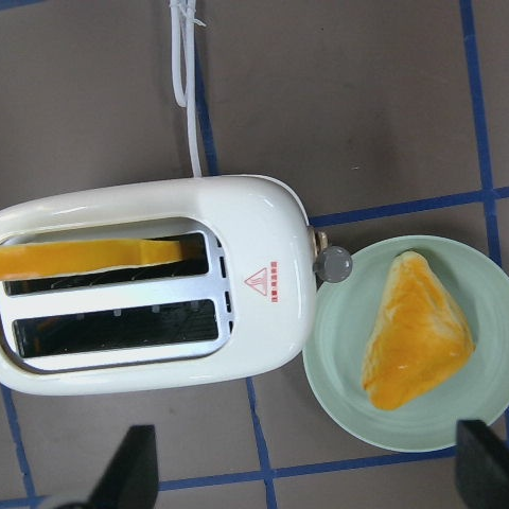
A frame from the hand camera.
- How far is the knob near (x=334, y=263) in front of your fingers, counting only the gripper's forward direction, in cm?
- 16.2 centimetres or so.
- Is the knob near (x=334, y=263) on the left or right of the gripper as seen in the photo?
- I'd say right.
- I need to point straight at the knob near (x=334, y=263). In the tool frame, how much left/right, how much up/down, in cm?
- The gripper should go 3.2 centimetres right and 3.8 centimetres up.
